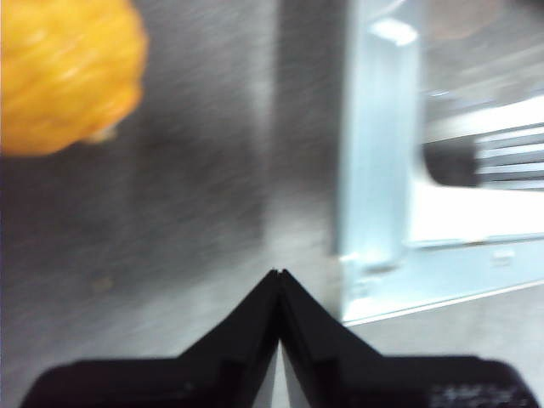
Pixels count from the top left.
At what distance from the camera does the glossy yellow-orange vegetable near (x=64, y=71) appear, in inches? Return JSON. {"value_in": 3.1}
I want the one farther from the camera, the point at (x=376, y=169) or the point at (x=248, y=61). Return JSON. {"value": "point at (x=248, y=61)"}
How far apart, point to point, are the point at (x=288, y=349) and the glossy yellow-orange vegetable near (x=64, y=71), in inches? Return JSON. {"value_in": 3.3}
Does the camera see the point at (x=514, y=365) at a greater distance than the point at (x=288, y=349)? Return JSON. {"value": true}
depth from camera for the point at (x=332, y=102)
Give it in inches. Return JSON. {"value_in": 6.5}
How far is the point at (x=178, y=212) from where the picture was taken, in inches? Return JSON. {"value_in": 5.2}
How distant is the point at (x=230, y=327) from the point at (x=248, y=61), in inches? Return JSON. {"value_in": 3.8}
